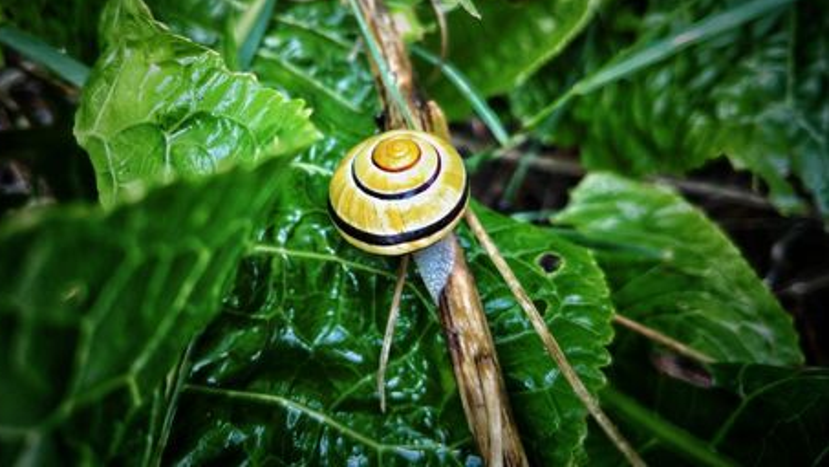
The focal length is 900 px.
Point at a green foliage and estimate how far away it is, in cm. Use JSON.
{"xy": [172, 108], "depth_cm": 12.6}
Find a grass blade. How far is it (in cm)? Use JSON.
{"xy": [467, 94], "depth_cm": 15.8}
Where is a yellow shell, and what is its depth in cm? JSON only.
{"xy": [398, 193], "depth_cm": 13.5}
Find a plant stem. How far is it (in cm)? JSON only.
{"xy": [663, 339], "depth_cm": 16.0}
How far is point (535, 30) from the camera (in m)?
0.179
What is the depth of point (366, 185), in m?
0.133
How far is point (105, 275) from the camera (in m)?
0.090
